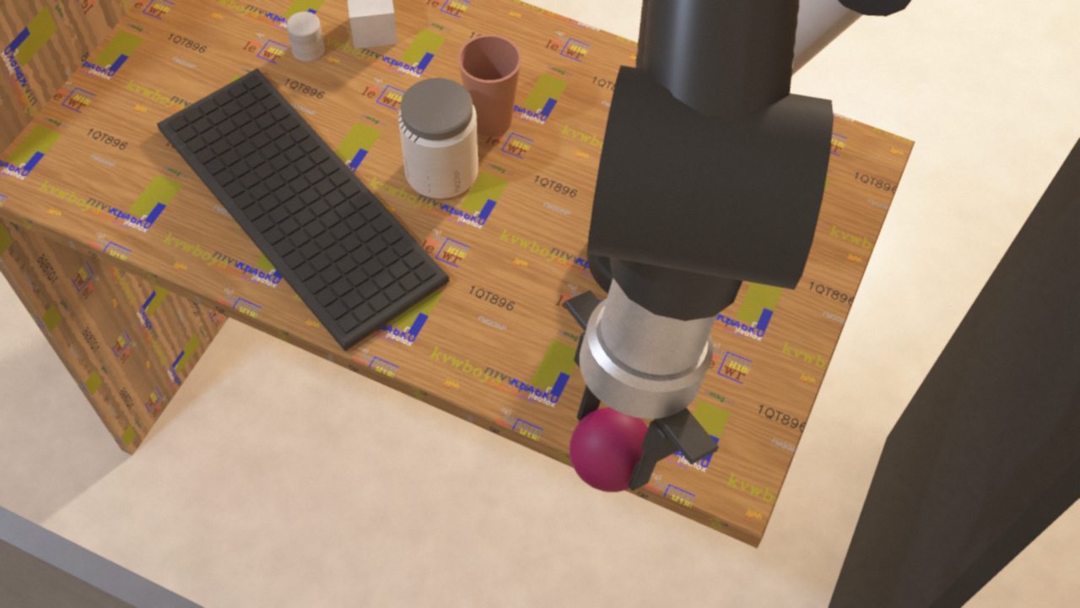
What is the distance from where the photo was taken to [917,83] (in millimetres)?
2277

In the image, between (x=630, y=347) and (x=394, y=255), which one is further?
(x=394, y=255)

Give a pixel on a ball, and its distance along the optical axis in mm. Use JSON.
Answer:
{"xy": [607, 448], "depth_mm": 778}

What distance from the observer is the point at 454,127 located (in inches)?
47.18

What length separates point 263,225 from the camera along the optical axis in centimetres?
124.8

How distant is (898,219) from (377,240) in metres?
1.185

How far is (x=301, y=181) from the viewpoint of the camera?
4.193ft

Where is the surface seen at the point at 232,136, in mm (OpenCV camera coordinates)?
(-334, -182, 1307)

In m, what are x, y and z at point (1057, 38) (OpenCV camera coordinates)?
(1.008, -0.517, 2.344)

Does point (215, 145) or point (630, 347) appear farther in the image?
point (215, 145)

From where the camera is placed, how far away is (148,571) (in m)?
1.761

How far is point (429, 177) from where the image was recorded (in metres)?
1.254

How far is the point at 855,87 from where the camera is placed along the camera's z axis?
2268 mm

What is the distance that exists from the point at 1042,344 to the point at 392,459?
1.086 meters

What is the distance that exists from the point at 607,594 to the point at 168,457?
2.306 ft

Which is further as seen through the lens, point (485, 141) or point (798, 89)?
point (798, 89)

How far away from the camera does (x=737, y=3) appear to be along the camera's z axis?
0.561 meters

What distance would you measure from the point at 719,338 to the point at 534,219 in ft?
0.770

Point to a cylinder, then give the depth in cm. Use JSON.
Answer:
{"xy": [305, 36], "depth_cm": 135.1}
